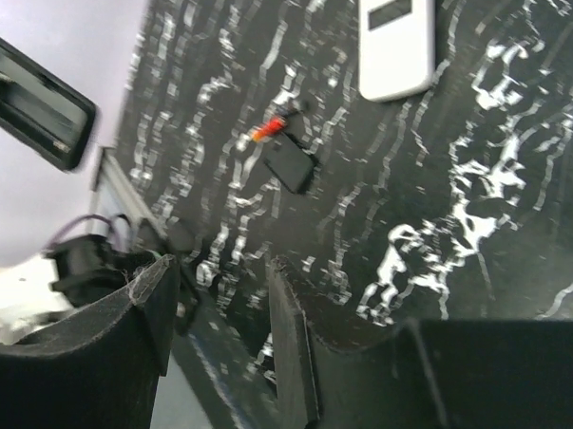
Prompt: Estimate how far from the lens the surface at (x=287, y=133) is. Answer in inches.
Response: 16.1

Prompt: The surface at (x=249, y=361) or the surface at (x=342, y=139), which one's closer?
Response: surface at (x=342, y=139)

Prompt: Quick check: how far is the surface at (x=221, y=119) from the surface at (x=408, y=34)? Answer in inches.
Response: 9.8

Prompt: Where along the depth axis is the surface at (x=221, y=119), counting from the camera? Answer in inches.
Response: 19.2

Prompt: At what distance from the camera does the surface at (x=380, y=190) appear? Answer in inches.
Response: 13.1

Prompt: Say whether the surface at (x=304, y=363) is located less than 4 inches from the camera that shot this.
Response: Yes

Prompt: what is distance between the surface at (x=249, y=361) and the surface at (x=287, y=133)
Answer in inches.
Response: 9.6

